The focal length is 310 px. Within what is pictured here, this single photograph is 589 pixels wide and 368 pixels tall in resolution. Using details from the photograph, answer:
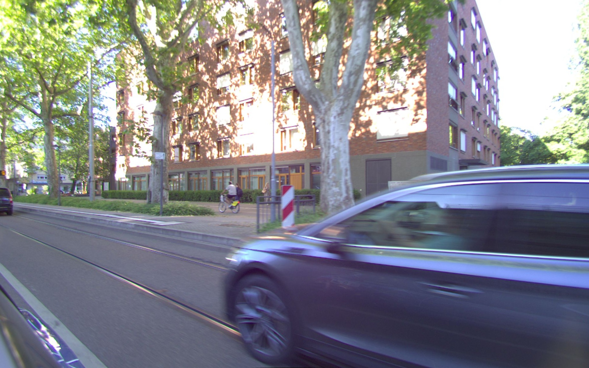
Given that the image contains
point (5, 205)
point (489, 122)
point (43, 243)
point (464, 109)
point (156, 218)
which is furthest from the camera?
point (489, 122)

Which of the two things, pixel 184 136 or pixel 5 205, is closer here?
pixel 5 205

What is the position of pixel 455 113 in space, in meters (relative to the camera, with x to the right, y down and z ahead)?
(12.99, -5.32, 24.10)

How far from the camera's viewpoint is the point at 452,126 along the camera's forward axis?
2421cm

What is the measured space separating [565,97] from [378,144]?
60.2 meters

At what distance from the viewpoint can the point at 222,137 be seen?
97.1 feet

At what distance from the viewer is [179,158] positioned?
34.5 metres

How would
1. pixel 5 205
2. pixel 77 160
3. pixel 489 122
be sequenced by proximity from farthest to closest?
pixel 77 160
pixel 489 122
pixel 5 205

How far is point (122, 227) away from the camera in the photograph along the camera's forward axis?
1069 centimetres

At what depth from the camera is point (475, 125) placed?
105 feet

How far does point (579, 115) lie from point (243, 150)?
5399cm

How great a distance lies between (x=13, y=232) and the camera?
12.1m

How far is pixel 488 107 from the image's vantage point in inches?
1619

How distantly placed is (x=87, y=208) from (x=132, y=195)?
18.8m

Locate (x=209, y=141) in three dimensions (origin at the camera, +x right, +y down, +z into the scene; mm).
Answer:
(-8083, -4103, 30892)

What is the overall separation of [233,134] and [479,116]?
88.5 ft

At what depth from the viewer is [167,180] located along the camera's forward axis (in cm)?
1550

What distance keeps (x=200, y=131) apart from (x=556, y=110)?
2702 inches

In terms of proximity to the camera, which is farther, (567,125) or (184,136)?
(567,125)

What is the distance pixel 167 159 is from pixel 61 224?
5.46m

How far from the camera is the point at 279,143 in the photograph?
81.9 feet

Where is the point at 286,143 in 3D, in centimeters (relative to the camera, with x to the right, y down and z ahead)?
(-24, -305, 2445)
